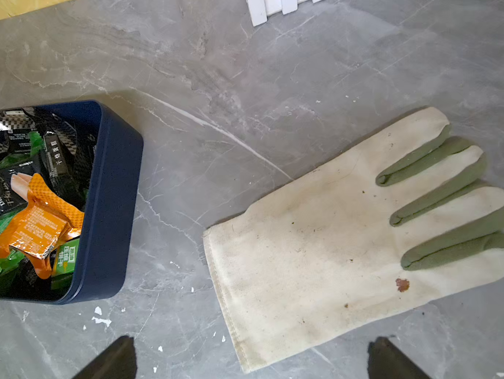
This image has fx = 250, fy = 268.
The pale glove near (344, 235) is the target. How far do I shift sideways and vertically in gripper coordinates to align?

Go 3.4 inches to the right and 1.2 inches down.

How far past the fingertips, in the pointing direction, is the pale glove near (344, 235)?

Around 5.0 inches to go.

